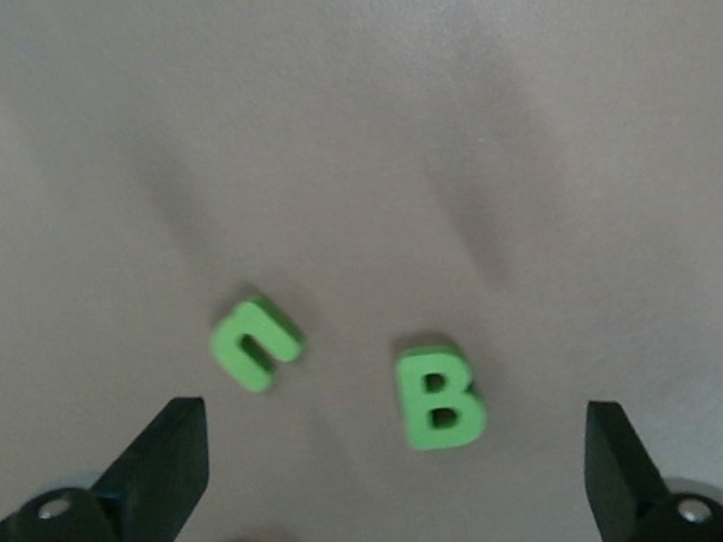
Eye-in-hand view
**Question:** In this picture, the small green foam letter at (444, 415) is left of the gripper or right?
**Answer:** Right

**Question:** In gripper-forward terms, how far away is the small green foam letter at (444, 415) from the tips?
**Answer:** Around 5 cm

